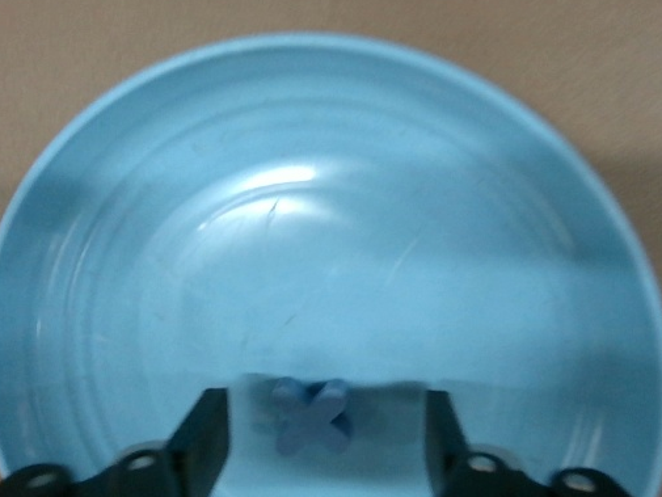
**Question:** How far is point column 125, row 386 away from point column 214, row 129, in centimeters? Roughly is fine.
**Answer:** 9 cm

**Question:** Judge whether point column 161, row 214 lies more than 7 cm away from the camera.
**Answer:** Yep

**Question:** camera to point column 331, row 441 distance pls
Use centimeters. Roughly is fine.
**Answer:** 16 cm

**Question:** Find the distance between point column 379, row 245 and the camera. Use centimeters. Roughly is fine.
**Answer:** 16 cm

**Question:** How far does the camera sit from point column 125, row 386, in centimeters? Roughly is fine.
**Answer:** 18 cm

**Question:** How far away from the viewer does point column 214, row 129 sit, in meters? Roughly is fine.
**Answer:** 0.15 m

